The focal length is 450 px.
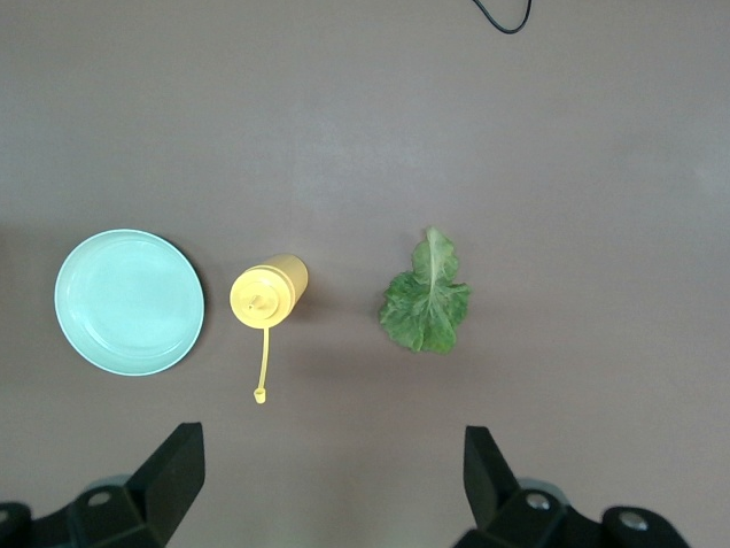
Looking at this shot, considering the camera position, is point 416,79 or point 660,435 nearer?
point 416,79

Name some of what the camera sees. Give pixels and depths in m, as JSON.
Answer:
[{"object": "lettuce", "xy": [425, 301], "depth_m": 0.592}]

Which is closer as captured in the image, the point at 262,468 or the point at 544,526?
the point at 544,526

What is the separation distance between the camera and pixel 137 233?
0.580 m

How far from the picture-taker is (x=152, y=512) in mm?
115

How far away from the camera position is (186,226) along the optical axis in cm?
60.0

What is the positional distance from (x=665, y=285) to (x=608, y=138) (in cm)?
21.7

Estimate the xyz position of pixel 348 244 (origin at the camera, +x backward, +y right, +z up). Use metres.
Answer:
(-0.601, -0.022, 0.040)

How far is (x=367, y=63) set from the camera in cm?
57.1

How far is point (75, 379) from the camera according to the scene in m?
0.629

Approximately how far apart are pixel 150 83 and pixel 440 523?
735mm

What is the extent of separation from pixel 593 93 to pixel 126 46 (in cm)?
61.0

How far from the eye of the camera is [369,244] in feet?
1.972

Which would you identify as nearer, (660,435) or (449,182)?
(449,182)

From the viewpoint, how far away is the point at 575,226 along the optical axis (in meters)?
0.596

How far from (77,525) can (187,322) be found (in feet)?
1.764

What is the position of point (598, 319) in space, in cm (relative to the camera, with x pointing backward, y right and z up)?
(-61.2, 32.5, -6.4)

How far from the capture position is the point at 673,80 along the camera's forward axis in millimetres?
571
